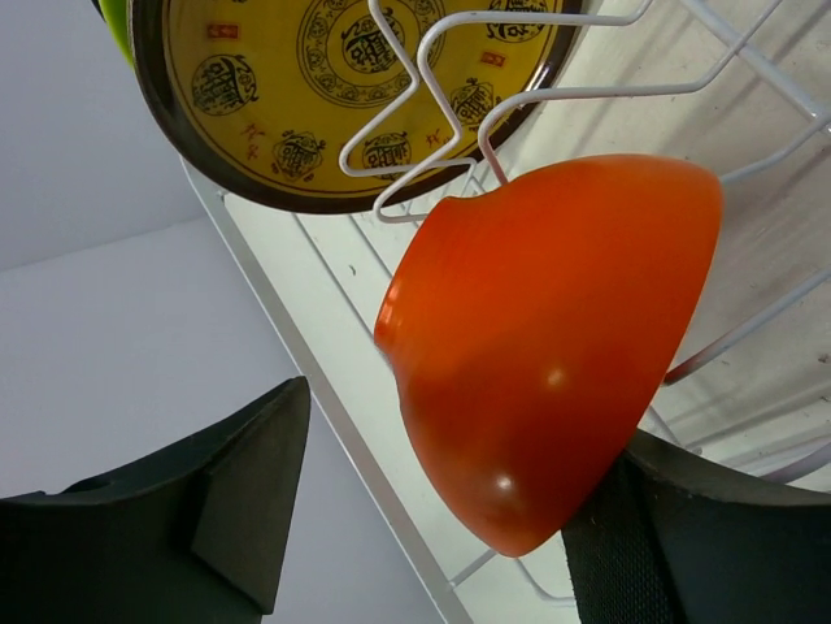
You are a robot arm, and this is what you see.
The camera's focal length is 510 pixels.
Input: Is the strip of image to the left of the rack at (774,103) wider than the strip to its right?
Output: Yes.
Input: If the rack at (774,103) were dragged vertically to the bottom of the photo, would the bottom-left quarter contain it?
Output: No.
